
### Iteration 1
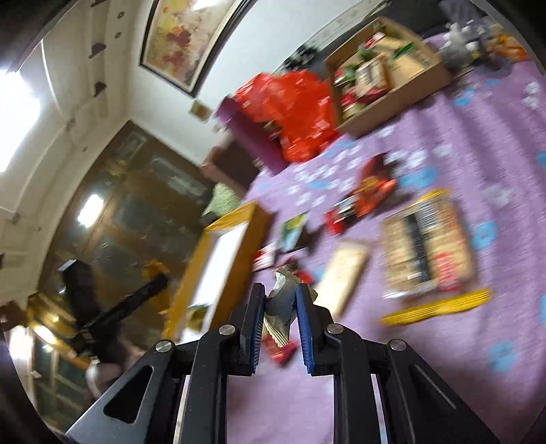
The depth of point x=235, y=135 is 0.4 m.
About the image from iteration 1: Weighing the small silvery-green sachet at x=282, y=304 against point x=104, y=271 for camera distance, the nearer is the small silvery-green sachet at x=282, y=304.
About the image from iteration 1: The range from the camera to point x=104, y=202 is 2.3 m.

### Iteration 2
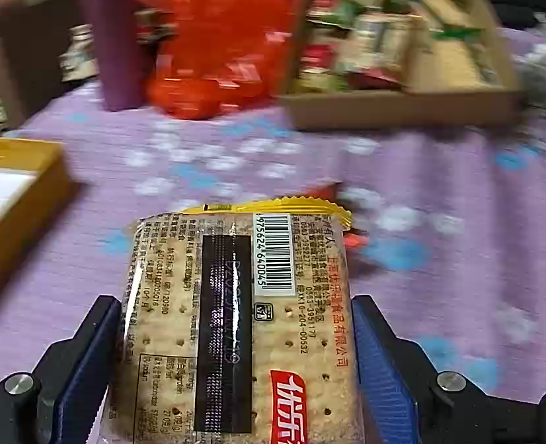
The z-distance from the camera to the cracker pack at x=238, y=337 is 0.1 m.
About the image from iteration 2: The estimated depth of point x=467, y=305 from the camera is 0.2 m.
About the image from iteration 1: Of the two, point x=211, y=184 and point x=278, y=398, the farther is point x=211, y=184.
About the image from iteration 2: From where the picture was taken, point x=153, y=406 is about 0.1 m away.
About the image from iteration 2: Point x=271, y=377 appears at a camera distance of 0.1 m.
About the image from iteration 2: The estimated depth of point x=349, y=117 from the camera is 0.3 m.
